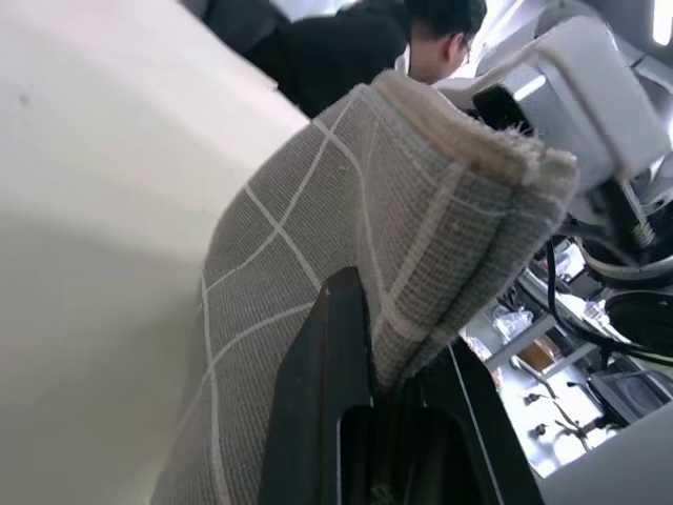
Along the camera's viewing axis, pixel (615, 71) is 10.7 cm out.
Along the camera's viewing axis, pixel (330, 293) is 7.4 cm out.
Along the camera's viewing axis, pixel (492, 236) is 5.7 cm out.
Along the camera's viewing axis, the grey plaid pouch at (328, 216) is 11.5 cm out.
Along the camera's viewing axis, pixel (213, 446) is 8.8 cm out.
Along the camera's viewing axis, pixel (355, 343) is 6.4 cm out.
